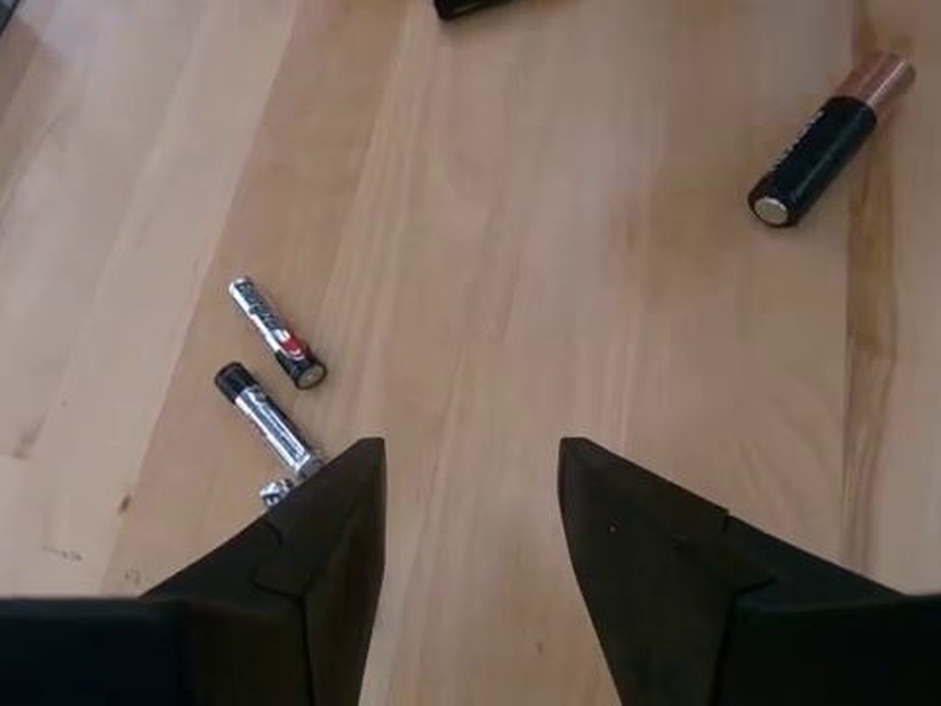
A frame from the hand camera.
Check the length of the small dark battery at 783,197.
5.2 cm
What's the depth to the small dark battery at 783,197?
15.3 cm
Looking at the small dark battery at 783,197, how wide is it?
1.3 cm
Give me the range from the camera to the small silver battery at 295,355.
18.2 cm
